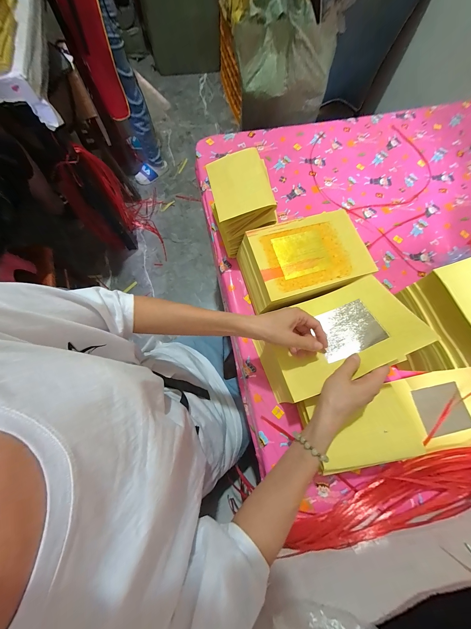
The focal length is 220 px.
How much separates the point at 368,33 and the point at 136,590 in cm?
163.6

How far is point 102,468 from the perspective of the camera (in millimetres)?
184

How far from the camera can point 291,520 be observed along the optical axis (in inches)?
11.25

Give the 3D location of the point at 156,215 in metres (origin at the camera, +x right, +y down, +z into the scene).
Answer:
(-0.520, -0.649, 1.453)

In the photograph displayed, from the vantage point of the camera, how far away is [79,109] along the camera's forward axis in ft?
3.339

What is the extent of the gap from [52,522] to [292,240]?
47.3cm

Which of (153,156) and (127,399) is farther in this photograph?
(153,156)

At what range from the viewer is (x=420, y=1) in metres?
0.823

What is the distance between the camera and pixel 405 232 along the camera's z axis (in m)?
0.578

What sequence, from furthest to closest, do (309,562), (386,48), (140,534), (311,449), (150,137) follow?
1. (150,137)
2. (386,48)
3. (309,562)
4. (311,449)
5. (140,534)

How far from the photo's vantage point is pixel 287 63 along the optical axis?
60.3 centimetres

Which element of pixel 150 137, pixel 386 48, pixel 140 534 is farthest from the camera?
pixel 150 137

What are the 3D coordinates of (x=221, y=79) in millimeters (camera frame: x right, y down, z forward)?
(-107, -1747, 1638)

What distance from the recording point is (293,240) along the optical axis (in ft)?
1.455

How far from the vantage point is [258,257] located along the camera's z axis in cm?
42.9

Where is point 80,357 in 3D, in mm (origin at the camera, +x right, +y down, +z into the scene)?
(-170, 47, 241)

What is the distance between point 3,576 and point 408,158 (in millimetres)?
1004

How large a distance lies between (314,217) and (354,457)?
44.3 centimetres

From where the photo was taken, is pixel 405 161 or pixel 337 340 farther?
pixel 405 161

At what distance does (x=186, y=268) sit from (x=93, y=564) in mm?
1315

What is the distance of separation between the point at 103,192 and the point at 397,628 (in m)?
1.521

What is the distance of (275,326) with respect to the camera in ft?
1.099
